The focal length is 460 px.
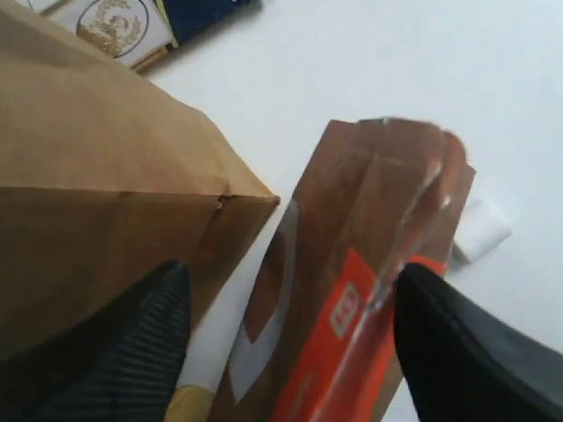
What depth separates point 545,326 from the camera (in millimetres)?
233

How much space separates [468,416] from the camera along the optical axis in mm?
78

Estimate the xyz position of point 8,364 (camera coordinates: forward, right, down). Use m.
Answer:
(0.070, -0.040, 0.023)

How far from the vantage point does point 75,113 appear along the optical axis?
0.386 ft

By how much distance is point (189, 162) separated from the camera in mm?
178

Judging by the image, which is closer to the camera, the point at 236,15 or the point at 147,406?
the point at 147,406

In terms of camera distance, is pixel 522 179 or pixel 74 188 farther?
pixel 522 179

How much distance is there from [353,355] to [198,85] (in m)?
0.21

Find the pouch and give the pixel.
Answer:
(362, 266)

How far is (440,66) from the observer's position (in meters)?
0.24

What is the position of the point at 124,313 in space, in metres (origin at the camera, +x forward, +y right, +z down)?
(0.089, -0.030, 0.019)

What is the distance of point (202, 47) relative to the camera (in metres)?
0.27

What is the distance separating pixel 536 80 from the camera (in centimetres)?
23.2

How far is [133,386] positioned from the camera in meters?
0.08

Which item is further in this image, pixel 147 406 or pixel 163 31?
pixel 163 31

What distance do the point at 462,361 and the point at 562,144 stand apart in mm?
195

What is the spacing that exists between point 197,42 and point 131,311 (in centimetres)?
22.1
